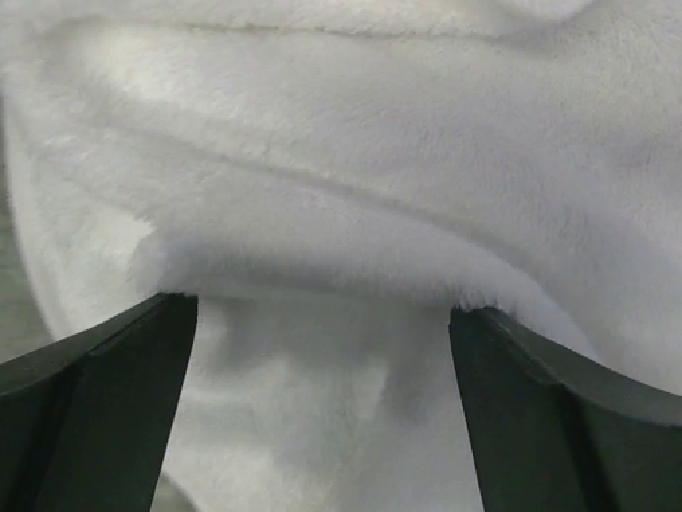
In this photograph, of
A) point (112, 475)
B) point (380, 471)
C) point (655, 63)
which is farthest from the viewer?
point (380, 471)

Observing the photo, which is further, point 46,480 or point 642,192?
point 642,192

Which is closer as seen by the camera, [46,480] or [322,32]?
[46,480]

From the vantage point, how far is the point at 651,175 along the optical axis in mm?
169

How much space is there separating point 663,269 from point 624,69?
0.067m

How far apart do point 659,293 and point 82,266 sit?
194mm

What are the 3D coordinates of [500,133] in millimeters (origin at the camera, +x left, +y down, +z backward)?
(-51, -39, -166)

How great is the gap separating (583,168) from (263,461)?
0.487 ft

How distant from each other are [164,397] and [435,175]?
3.75 inches

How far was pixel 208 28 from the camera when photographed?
0.468ft

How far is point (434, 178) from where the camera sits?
15.5 cm

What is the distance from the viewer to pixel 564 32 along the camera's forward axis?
0.159m

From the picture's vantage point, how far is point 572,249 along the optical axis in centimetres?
17.1

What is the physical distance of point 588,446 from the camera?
6.8cm

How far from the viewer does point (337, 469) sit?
0.187 metres

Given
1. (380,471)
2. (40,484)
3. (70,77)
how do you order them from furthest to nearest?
(380,471) → (70,77) → (40,484)

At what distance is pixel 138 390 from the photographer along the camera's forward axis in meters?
0.113

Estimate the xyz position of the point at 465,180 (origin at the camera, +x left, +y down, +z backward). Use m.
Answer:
(-0.037, -0.023, -0.156)

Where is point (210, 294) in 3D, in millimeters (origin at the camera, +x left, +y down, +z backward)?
(40, 12, -162)

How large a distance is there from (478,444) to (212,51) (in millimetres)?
122

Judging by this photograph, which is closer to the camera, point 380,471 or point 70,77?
point 70,77

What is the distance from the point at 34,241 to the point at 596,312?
19.3 cm

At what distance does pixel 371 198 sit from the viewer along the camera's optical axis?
0.152 meters
